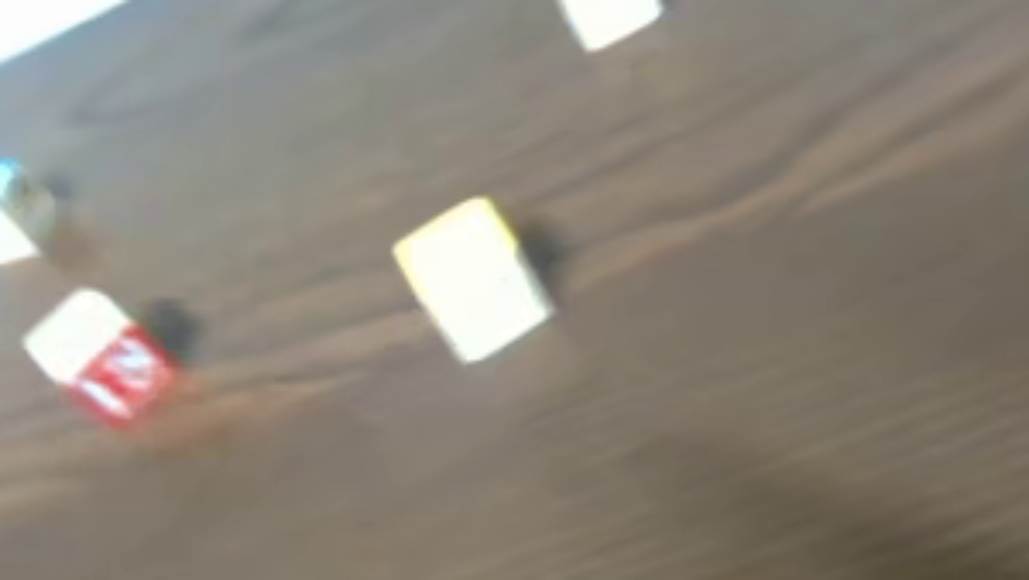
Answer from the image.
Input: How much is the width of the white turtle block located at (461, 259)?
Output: Somewhere near 1.2 in.
